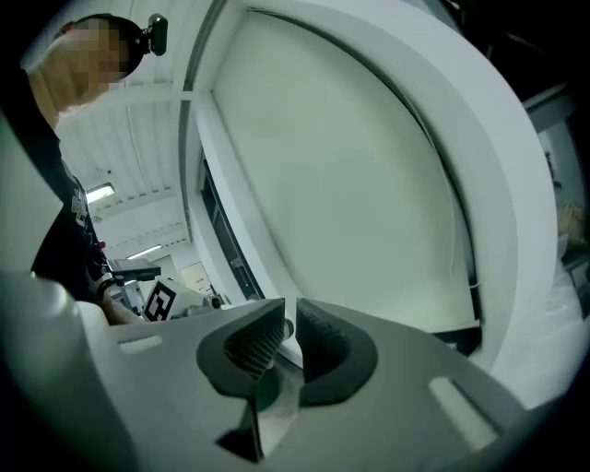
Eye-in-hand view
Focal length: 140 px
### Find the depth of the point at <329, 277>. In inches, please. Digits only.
23

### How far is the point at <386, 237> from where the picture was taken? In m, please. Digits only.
0.39

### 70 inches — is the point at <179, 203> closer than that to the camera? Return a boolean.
False

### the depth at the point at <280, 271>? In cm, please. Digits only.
69

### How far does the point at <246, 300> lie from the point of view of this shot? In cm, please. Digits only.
202

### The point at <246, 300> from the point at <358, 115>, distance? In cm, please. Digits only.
241

